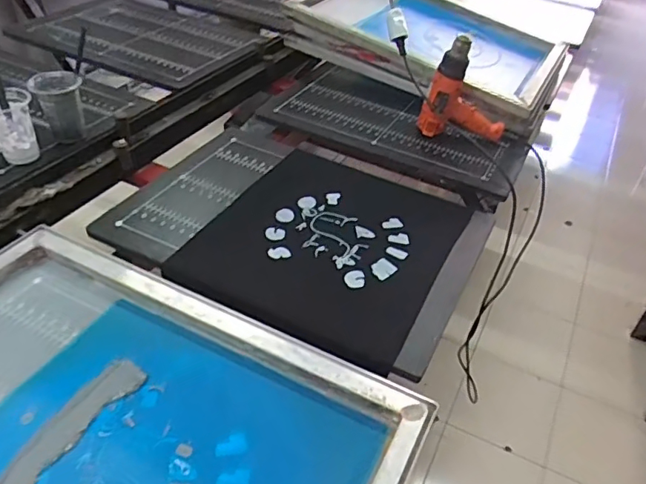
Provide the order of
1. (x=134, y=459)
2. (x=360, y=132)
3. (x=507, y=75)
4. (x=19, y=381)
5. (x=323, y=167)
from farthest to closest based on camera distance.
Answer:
(x=507, y=75) → (x=360, y=132) → (x=323, y=167) → (x=19, y=381) → (x=134, y=459)

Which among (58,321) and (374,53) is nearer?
(58,321)

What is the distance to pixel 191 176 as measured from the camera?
1061mm

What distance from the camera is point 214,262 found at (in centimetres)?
87.6

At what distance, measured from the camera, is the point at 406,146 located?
1.185 m

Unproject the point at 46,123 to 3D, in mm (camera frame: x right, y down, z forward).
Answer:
(-555, -240, 1124)

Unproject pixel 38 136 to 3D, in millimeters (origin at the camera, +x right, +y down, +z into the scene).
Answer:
(-565, -212, 1113)

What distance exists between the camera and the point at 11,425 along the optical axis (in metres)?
0.656

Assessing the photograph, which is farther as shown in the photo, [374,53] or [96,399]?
[374,53]

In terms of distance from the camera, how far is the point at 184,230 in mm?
932

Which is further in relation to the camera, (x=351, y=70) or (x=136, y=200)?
(x=351, y=70)

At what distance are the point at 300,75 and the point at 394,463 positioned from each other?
1.093 m

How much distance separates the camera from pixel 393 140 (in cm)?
120.3

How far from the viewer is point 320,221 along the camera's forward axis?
37.85 inches

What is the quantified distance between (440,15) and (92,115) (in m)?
1.076

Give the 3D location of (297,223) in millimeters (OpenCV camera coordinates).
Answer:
(-45, -33, 953)

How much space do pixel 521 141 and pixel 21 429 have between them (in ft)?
3.558

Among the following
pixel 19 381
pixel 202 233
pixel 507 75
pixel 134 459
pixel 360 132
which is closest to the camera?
pixel 134 459

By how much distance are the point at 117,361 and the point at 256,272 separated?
0.242 metres

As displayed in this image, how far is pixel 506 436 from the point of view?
156.7cm

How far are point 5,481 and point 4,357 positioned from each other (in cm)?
17.6

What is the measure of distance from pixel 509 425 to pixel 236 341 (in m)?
1.164

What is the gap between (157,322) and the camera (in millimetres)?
761
